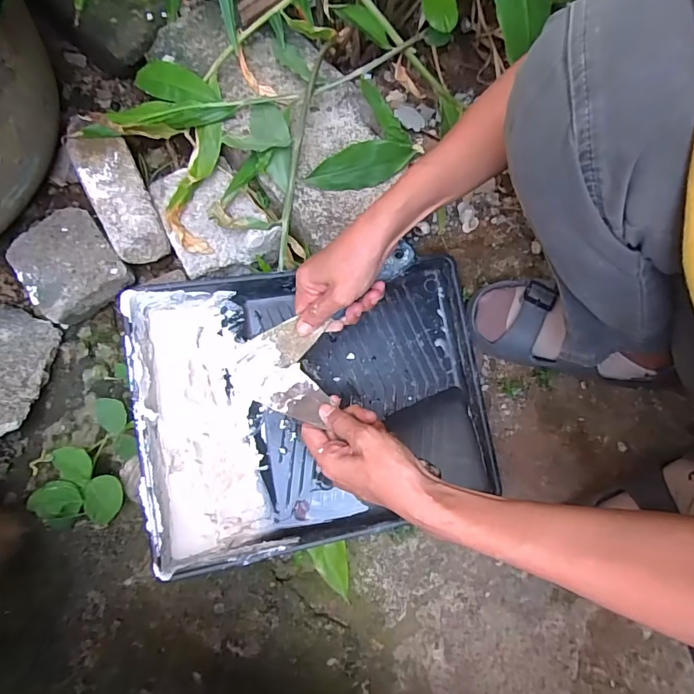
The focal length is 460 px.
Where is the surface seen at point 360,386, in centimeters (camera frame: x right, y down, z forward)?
(1.5, 4.5, 51.5)

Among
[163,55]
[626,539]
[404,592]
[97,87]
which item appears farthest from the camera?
[97,87]

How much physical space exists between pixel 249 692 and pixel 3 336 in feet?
1.564

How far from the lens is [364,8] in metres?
0.473

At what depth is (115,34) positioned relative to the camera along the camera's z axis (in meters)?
0.573

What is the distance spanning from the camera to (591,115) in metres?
0.196

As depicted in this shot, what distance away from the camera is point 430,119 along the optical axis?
0.619 meters

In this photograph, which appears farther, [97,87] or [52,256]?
[97,87]

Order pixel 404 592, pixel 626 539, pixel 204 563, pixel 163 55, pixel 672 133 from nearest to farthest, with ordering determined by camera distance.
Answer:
pixel 672 133 < pixel 626 539 < pixel 204 563 < pixel 404 592 < pixel 163 55

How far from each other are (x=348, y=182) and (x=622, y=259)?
1.065ft

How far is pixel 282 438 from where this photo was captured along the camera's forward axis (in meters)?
0.495

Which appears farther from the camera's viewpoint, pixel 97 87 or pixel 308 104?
pixel 97 87

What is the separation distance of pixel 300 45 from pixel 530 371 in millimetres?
498

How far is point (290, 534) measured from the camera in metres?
0.464

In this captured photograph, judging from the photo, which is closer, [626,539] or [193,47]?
[626,539]

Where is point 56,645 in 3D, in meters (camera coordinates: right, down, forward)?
(-0.297, 0.305, 0.466)

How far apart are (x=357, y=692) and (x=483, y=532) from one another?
283 millimetres

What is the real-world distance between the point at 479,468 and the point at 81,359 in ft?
1.588

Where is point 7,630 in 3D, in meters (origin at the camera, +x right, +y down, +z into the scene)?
(-0.349, 0.291, 0.468)

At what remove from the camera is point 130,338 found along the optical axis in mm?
444

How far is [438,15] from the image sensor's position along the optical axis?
17.63 inches

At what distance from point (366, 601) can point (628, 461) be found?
1.106 ft

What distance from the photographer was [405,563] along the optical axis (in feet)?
1.649
